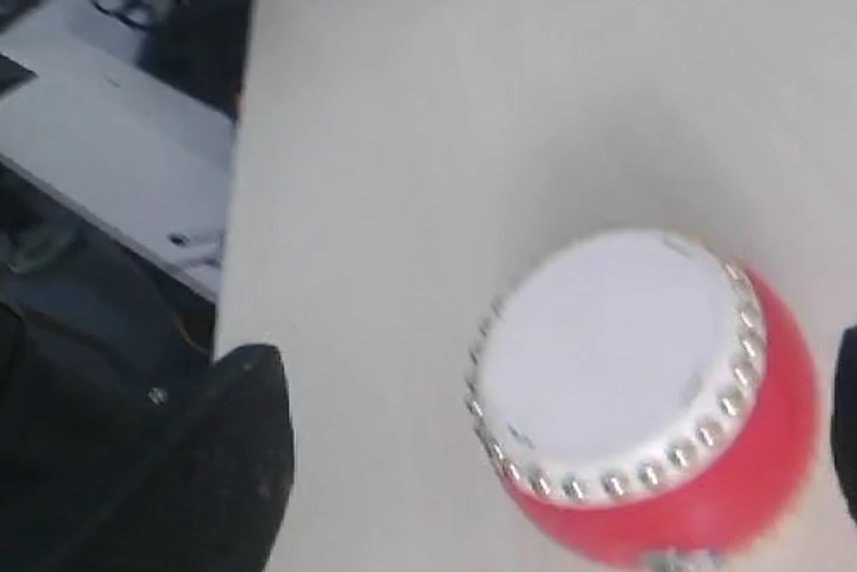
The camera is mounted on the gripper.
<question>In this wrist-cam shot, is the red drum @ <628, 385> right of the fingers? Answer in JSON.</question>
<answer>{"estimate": true}</answer>
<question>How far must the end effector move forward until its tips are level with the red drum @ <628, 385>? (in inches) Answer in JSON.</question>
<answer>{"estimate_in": 6.3}</answer>
